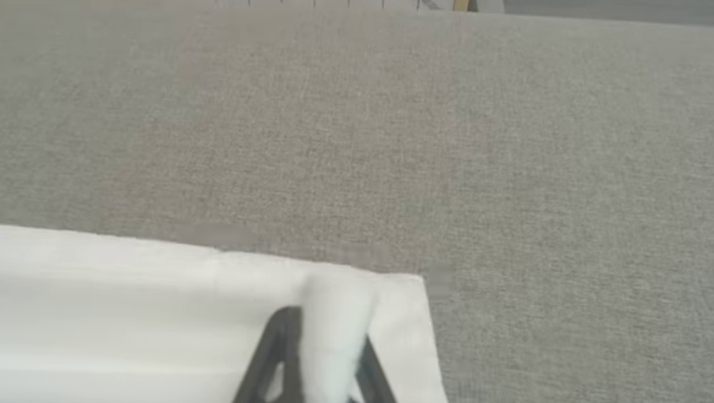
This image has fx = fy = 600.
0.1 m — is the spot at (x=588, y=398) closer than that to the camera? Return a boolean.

False

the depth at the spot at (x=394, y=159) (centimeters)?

27.6

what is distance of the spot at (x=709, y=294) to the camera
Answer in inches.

9.2

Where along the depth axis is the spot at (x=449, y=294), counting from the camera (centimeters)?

22.6

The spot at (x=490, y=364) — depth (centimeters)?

20.7

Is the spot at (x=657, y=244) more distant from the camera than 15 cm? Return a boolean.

True

